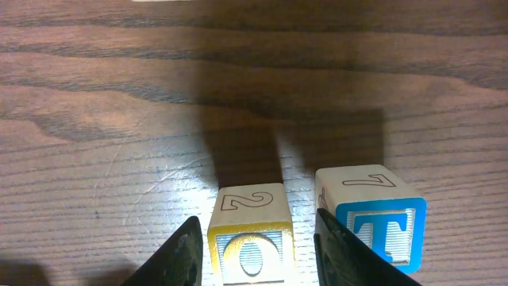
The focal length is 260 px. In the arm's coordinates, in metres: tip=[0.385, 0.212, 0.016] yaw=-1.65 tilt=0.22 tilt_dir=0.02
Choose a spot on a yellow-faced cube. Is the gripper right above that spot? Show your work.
Yellow-faced cube: at (251, 225)
Where the gripper would land: (251, 236)
Error right in the image ≈ 0.001 m
Error up in the image ≈ 0.010 m
Image right, in the arm's axes = (cos(yaw), sin(yaw)) = (cos(-1.65), sin(-1.65)) = (-0.079, -0.997)
Image up, in the arm's axes = (-sin(yaw), cos(yaw)) = (0.997, -0.079)
Move = error right · image right + error up · image up = 0.001 · (-0.079, -0.997) + 0.010 · (0.997, -0.079) = (0.010, -0.002) m
New position = tip + move = (0.385, 0.212) + (0.010, -0.002) = (0.395, 0.210) m
Length of the move = √(0.010² + (-0.002)²) = 0.010 m
Lined up (within 0.02 m)? 0.010 < 0.02, so yes
